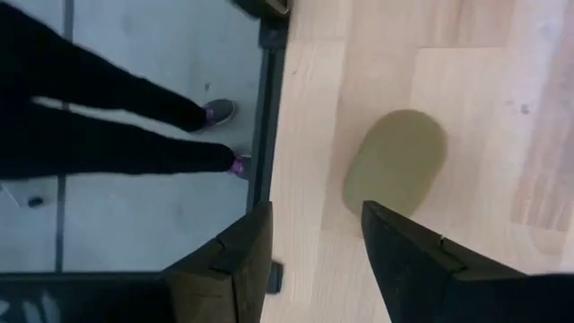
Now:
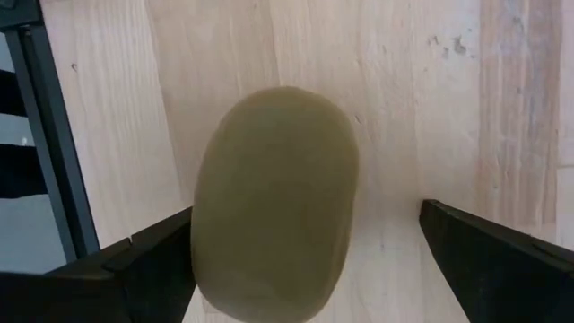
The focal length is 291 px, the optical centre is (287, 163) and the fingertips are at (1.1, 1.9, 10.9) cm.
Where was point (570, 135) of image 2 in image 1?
out of view
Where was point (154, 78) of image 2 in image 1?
[336, 91]
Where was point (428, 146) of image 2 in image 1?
[488, 163]
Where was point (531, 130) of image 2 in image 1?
[562, 169]
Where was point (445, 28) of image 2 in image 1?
[518, 97]
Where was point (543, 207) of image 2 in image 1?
[559, 220]
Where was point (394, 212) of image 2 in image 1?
[456, 199]
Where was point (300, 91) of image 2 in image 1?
[423, 113]
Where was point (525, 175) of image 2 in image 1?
[551, 196]
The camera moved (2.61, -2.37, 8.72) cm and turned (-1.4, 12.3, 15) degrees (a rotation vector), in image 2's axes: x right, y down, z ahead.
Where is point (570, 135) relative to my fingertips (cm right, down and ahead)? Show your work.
Same point in image 1: out of view, so can't triangulate
Depth by eye ≈ 9.5 cm
Right of the camera ≈ 9.4 cm
Down from the camera ≈ -1.0 cm
From the fingertips = (right, down, depth) - fingertips = (9.4, -1.0, 9.5) - (1.1, 1.9, 10.9) = (8.3, -2.9, -1.4) cm
If I closed now, would that point be between the fingertips? no
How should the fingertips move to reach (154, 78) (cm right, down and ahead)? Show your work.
Same point in image 1: (336, 91)
Lens distortion: small
With the camera's turn undone = (336, 91) rotated by (1.4, -12.3, -15) degrees = (253, 82)
Shift in x = 253 - 154 = 99 px
Pixels from centre = 253 - 287 = -34 px
Depth = (focal length · move right - pixels from centre · move ahead) / shift = (291 · 2.61 - (-34) · 8.72) / 99 = (759.51 - (-296.48)) / 99 = 1055.99 / 99 = 10.7 cm
Right of the camera = (x - centre x) · depth / focal length = (154 - 287) · 10.7 / 291 = -4.9 cm
Down from the camera = (y - centre y) · depth / focal length = (78 - 163) · 10.7 / 291 = -3.1 cm
From the fingertips = (right, down, depth) - fingertips = (-4.9, -3.1, 10.7) - (1.1, 1.9, 10.9) = (-6.0, -5.0, -0.2) cm
If I closed now, would that point be between the fingertips? no
